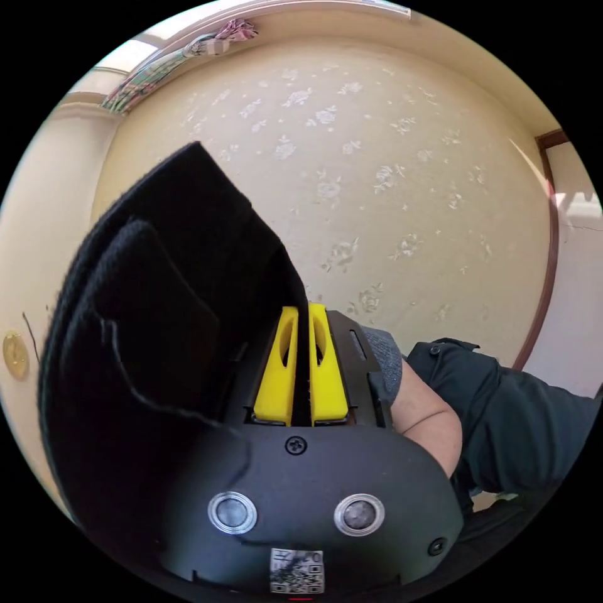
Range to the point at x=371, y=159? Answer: Around 46.2 cm.
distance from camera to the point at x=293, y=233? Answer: The point at x=293, y=233 sits about 61.1 cm away.
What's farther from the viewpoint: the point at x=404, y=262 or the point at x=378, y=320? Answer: the point at x=378, y=320
